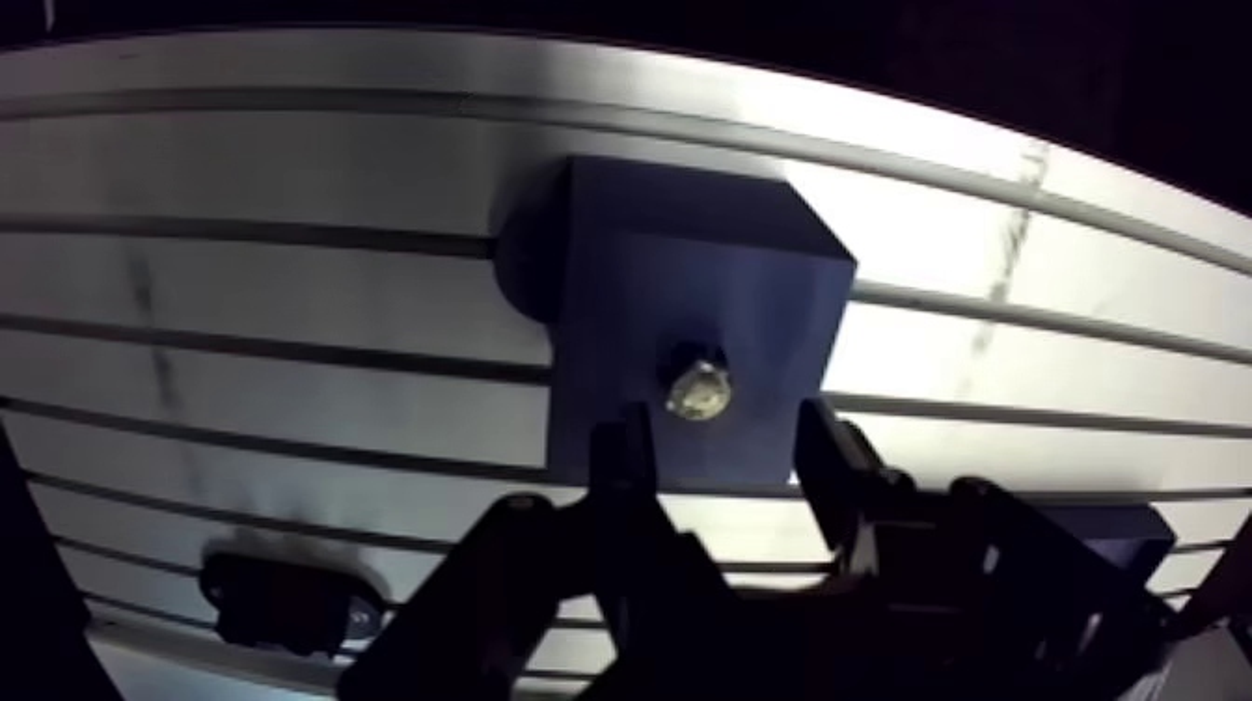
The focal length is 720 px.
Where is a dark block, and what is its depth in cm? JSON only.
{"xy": [710, 265], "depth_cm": 17.4}
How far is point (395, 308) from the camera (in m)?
0.26
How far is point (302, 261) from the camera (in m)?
0.24
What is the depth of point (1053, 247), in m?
0.24
